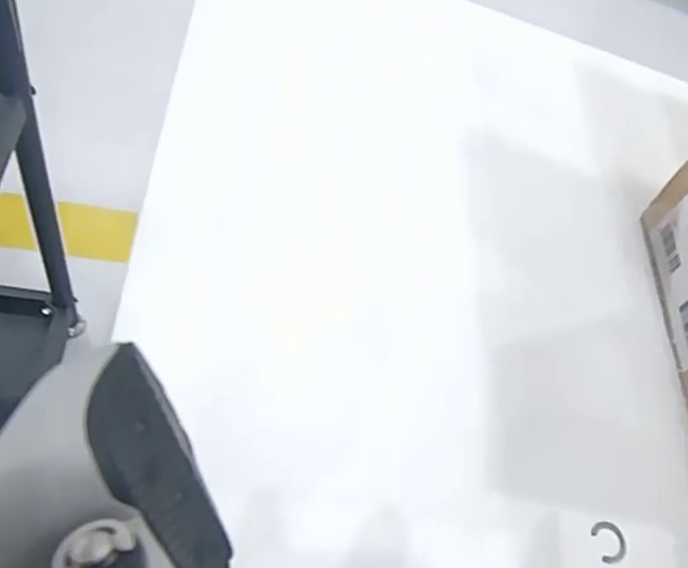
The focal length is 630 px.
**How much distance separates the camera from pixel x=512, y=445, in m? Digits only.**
0.272

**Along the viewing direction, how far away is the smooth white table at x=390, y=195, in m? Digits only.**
0.343

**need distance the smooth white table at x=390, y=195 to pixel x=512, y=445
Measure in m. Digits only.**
0.149

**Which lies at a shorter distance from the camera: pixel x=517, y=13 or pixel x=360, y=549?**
pixel x=360, y=549

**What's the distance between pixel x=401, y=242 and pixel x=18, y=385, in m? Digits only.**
0.670

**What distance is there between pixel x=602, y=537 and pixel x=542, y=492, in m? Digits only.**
0.034

